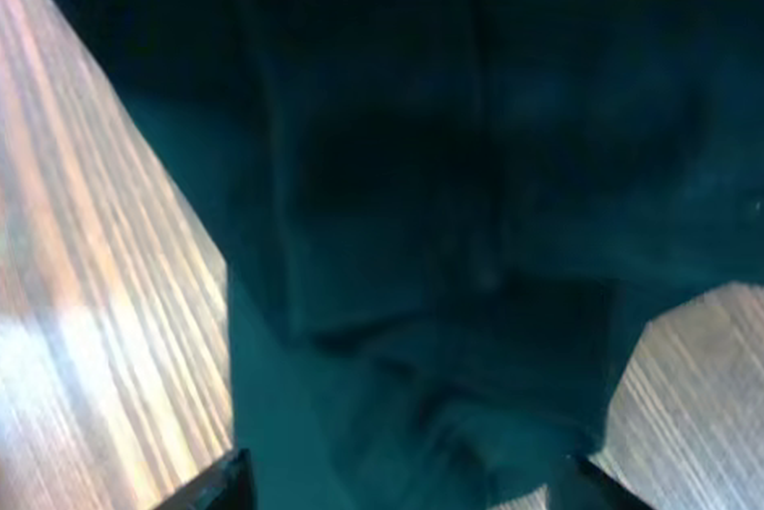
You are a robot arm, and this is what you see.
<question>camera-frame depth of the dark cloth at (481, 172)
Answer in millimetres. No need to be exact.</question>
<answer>The distance between the camera and the dark cloth at (481, 172) comes out to 164 millimetres.</answer>
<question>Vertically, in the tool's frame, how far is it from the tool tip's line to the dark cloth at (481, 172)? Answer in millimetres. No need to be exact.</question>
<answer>Looking through the wrist camera, the vertical separation between the gripper's forward line and the dark cloth at (481, 172) is 35 millimetres up.</answer>
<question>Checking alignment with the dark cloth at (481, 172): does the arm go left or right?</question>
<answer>To center on the dark cloth at (481, 172), the arm must translate right.</answer>
